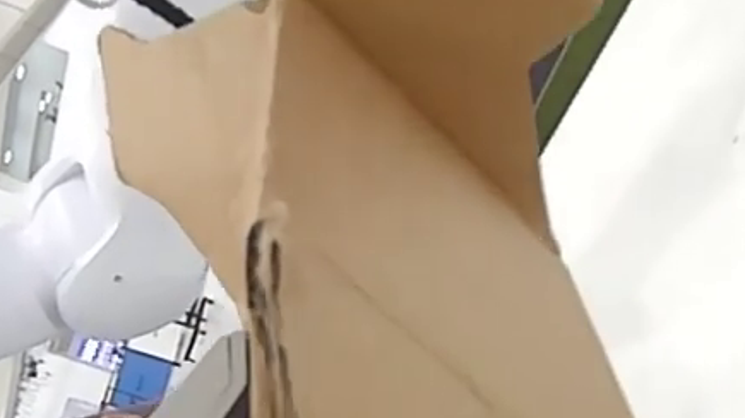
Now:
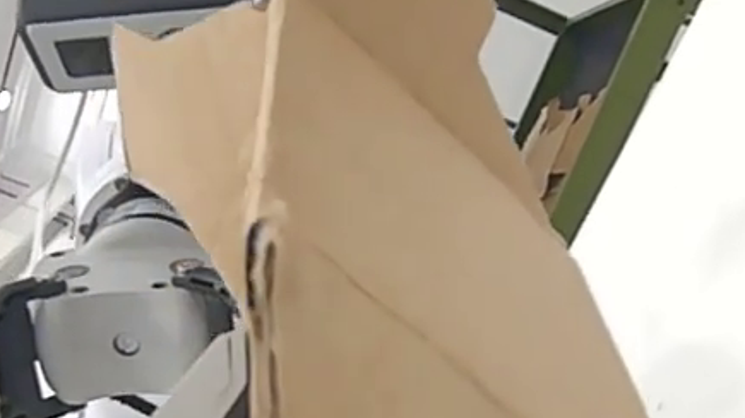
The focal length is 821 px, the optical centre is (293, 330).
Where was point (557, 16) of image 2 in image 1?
out of view
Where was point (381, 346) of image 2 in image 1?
moved
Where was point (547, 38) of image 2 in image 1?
out of view
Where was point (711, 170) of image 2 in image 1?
out of view
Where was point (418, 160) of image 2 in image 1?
moved
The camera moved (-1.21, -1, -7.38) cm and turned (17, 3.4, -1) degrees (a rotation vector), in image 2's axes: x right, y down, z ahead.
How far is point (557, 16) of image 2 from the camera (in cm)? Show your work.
Same point in image 1: out of view, so can't triangulate
Depth ≈ 124.2 cm
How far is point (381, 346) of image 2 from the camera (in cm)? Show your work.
Same point in image 1: it moved, so can't triangulate
Depth ≈ 8.1 cm
